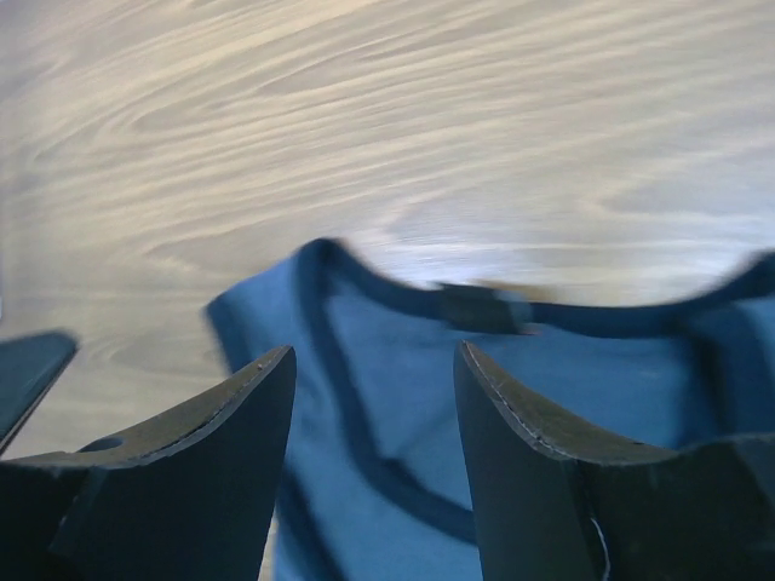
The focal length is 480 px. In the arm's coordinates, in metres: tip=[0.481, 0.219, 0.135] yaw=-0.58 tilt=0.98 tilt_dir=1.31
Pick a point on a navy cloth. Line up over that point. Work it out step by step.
Navy cloth: at (375, 501)
Where the gripper would land: (467, 338)
Error right in the image ≈ -0.055 m
Error up in the image ≈ -0.092 m
Image right, in the arm's axes = (cos(yaw), sin(yaw)) = (cos(-0.58), sin(-0.58)) = (0.836, -0.548)
Image up, in the arm's axes = (-sin(yaw), cos(yaw)) = (0.548, 0.836)
Move = error right · image right + error up · image up = -0.055 · (0.836, -0.548) + (-0.092) · (0.548, 0.836) = (-0.096, -0.047) m
Target = tip + move = (0.481, 0.219) + (-0.096, -0.047) = (0.385, 0.172) m
Length of the move = √((-0.096)² + (-0.047)²) = 0.107 m
Lined up before the move (within 0.02 m)? 0.107 ≥ 0.02, so no
